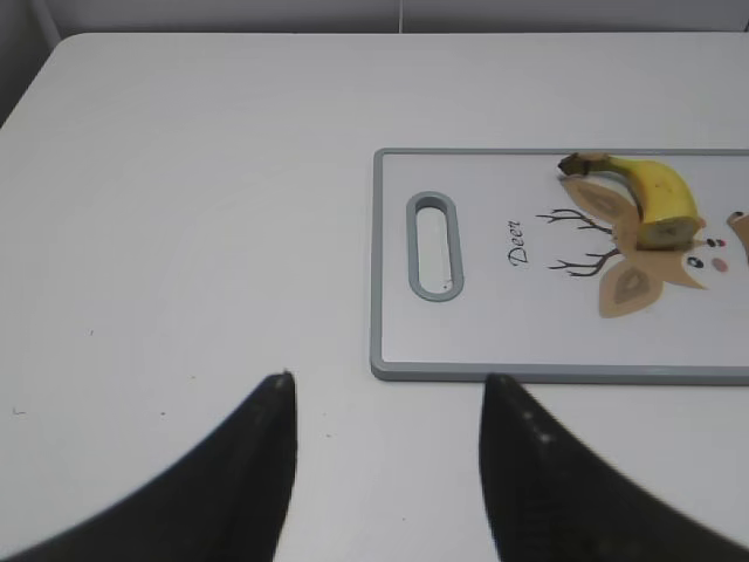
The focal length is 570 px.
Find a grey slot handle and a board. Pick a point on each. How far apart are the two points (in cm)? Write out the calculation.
Grey slot handle: at (425, 199), depth ≈ 47.4 cm
Board: at (534, 307), depth ≈ 40.4 cm
Offset in the image plane ≈ 10.9 cm
Depth offset = 47.4 − 40.4 = 7.0 cm
Total distance = √(offset in the image plane² + depth offset²) = √(10.9² + 7.0²) = 13.0 cm
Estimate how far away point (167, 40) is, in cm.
65.2
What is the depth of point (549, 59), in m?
0.620
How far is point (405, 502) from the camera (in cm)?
32.4
